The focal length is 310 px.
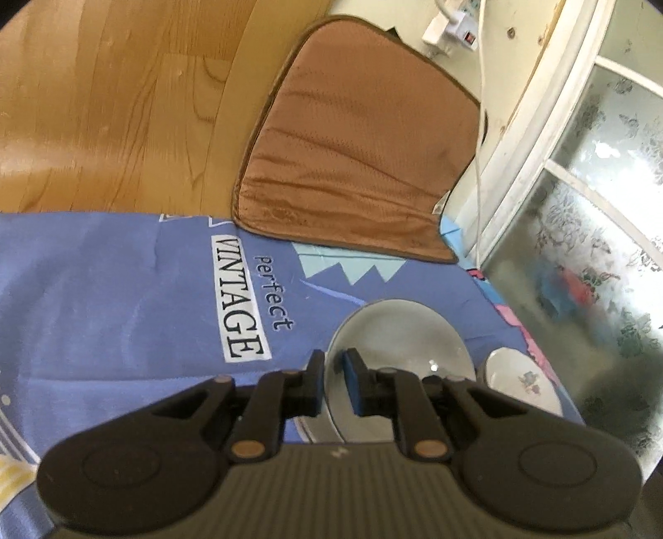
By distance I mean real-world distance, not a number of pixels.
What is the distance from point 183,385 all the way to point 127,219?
217 mm

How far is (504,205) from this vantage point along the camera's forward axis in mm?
556

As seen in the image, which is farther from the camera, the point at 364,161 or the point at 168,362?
the point at 364,161

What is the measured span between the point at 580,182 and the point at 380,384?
1.860ft

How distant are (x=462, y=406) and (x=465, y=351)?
0.10 meters

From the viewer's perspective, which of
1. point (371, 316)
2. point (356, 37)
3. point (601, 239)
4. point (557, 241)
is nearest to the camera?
point (371, 316)

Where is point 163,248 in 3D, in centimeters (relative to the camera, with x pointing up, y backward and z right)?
(3.6, -27.0, -17.4)

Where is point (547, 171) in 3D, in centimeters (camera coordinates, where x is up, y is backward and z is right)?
(22.1, -47.4, 40.5)

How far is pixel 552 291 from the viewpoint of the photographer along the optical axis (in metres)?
0.48

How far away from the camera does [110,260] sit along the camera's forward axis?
0.747ft

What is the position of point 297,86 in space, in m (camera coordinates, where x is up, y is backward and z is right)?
(0.243, -0.320, -0.052)

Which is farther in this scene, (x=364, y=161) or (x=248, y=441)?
(x=364, y=161)

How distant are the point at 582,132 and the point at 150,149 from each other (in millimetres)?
709

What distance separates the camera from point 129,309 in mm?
200

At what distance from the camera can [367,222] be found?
1.540 ft

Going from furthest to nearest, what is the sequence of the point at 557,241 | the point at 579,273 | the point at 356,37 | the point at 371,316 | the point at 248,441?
the point at 557,241 → the point at 579,273 → the point at 356,37 → the point at 371,316 → the point at 248,441

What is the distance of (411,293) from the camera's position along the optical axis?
0.36 meters

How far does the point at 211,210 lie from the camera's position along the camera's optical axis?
0.37 meters

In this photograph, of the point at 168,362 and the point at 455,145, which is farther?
the point at 455,145

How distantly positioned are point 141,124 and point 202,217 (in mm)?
151

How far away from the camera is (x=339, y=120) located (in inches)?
14.50

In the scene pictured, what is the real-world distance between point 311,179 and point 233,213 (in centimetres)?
12.0

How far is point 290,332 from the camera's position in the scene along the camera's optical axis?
9.72 inches
